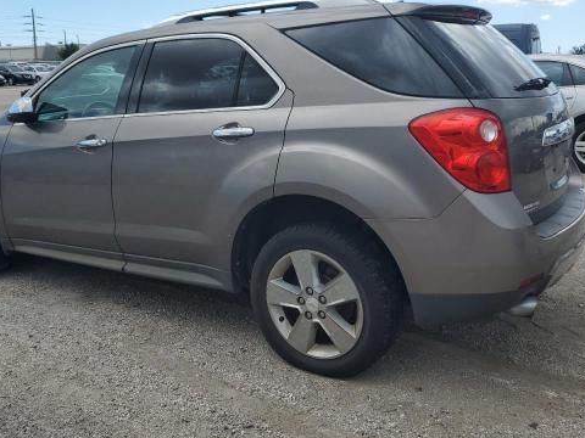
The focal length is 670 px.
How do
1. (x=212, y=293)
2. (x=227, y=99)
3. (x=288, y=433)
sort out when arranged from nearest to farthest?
(x=288, y=433) → (x=227, y=99) → (x=212, y=293)

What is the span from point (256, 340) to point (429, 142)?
155 cm

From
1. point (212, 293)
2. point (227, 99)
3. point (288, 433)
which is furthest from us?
point (212, 293)

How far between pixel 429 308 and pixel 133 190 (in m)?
1.74

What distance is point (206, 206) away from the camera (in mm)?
3392

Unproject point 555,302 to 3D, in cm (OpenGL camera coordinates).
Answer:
(162, -51, -421)

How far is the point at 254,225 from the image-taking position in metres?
3.35

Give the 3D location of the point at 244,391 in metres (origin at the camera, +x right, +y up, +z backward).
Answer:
(-0.22, -0.80, -3.12)

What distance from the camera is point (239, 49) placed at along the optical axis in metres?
3.40

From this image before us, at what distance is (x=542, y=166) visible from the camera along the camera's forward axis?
3082 millimetres

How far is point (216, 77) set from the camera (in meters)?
3.47

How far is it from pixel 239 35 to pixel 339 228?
3.79 ft

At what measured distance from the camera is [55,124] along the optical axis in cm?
410

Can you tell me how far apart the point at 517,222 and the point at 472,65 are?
2.40 feet

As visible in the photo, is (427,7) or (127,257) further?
(127,257)

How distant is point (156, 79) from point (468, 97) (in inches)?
69.6

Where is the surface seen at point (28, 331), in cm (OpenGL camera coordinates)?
(-151, -65, -380)

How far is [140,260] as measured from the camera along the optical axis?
3.81 metres

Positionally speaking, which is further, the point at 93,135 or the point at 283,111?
the point at 93,135

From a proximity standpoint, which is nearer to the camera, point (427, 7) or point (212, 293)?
point (427, 7)

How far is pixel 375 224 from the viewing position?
9.48 feet

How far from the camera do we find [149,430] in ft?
9.17

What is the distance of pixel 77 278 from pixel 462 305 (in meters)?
2.94
